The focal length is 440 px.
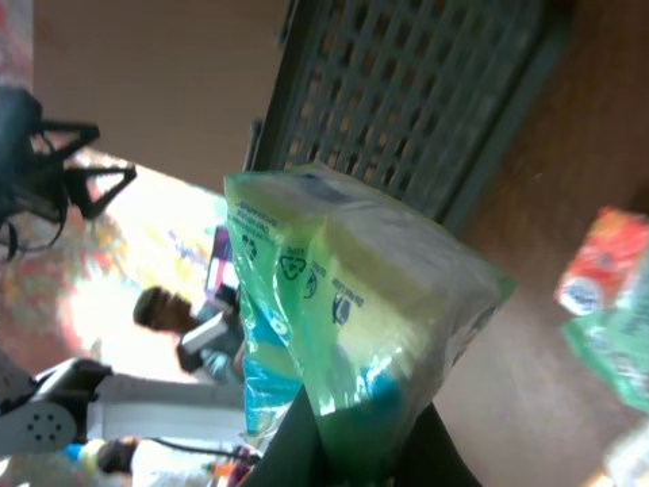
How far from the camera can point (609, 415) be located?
0.856 feet

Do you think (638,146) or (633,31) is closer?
(638,146)

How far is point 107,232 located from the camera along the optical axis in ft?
11.102

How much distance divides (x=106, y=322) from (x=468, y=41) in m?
3.719

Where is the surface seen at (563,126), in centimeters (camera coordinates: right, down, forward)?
(23.1, -11.3, 40.6)

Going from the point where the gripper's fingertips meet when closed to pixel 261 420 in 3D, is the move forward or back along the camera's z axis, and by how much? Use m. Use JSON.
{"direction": "forward", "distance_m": 0.022}

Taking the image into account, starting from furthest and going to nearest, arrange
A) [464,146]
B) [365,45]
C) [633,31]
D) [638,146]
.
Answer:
[464,146] → [365,45] → [633,31] → [638,146]

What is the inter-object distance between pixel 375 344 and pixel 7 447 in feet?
1.867

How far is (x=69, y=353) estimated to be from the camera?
142.83 inches

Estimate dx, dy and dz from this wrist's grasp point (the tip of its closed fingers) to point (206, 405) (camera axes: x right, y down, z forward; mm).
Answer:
(-141, 150, 417)

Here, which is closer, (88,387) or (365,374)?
(365,374)

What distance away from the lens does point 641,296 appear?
0.681 feet

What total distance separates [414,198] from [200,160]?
57.9cm

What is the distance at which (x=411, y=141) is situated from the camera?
19.43 inches

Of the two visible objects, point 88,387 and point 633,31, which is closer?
point 633,31

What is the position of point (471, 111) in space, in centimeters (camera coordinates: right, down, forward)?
(16.4, -14.7, 47.8)

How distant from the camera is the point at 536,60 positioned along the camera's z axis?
452mm

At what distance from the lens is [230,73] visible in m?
0.880

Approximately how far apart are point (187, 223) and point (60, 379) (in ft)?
9.563

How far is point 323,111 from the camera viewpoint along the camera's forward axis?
46.7cm

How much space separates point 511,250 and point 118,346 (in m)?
3.743

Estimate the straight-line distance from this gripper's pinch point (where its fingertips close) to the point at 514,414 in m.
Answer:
0.313

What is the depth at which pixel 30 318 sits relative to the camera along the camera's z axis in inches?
139.95

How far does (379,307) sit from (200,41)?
0.907m

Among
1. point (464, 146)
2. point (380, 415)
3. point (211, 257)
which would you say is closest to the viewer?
point (380, 415)

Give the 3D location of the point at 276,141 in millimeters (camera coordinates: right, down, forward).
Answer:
(-50, -110, 477)

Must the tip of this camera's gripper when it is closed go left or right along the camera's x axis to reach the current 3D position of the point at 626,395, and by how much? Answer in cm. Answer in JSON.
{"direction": "right", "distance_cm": 15.4}
